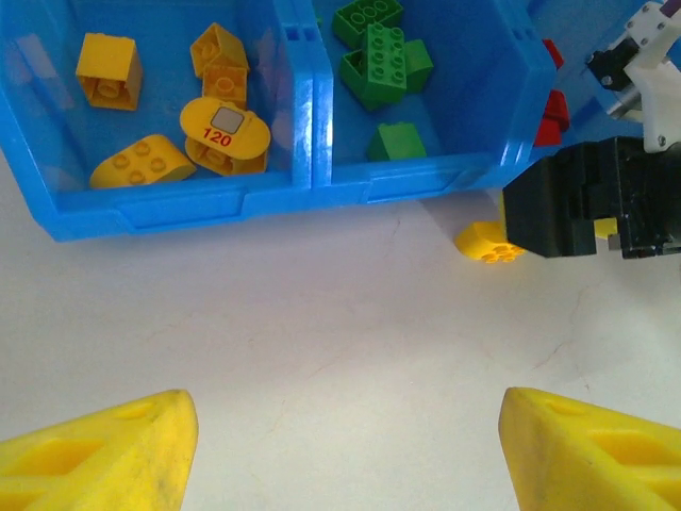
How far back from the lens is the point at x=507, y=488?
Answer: Close to 271mm.
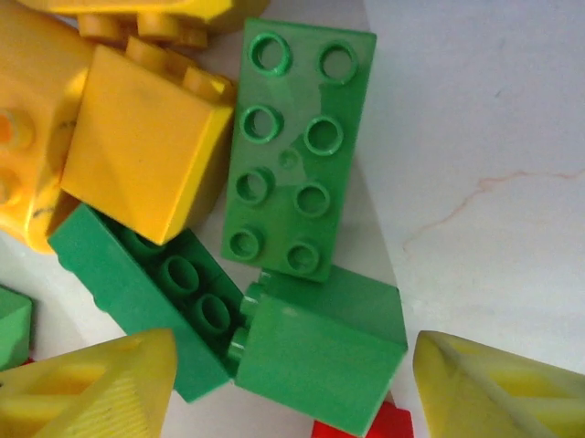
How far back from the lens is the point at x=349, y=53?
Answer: Close to 79mm.
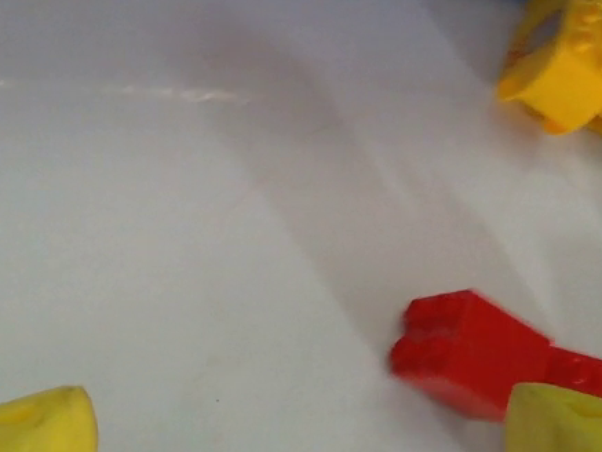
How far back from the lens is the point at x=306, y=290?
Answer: Close to 192mm.
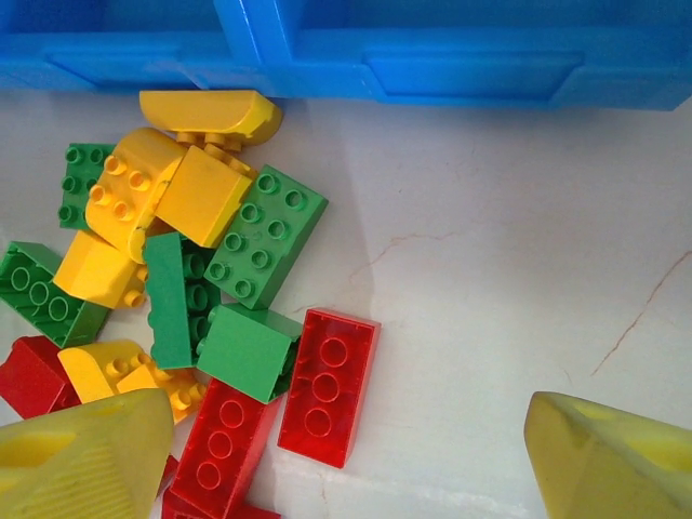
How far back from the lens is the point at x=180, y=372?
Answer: Close to 214mm.
